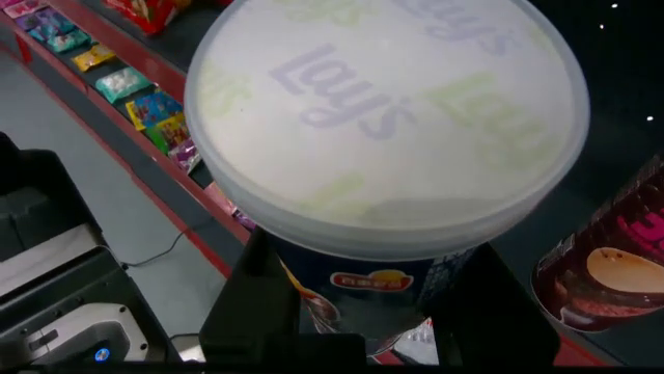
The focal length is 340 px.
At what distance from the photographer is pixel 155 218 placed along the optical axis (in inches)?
52.65

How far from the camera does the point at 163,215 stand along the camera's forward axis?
1.343 m

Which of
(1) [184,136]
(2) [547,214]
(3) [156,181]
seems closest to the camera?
(2) [547,214]

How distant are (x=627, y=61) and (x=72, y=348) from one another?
72.2cm

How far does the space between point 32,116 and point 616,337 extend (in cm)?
221.2

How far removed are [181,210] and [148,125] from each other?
41.6 centimetres

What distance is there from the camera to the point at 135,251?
1271 mm

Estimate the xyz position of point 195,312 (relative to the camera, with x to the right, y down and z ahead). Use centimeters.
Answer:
(-45.6, 41.9, 115.9)

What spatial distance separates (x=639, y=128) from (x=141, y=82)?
1.167 metres

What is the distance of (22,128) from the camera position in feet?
5.307

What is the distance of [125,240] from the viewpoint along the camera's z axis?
1296 millimetres

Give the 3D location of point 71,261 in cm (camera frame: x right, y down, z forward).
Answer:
(-34.5, 9.7, 45.5)

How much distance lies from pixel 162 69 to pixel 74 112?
141.4cm

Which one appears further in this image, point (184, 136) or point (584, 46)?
point (184, 136)

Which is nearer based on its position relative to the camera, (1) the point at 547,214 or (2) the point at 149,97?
(1) the point at 547,214

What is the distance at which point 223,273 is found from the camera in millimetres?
1210

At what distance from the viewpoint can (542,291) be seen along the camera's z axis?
0.821 feet

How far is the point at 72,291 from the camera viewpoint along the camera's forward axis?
1.467 feet

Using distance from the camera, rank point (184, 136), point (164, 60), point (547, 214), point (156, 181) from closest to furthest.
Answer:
point (547, 214) < point (164, 60) < point (184, 136) < point (156, 181)

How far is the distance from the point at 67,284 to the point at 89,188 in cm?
118.5

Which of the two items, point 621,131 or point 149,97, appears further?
point 149,97

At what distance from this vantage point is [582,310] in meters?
0.229

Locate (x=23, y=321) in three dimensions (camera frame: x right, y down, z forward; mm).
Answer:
(-377, 163, 423)
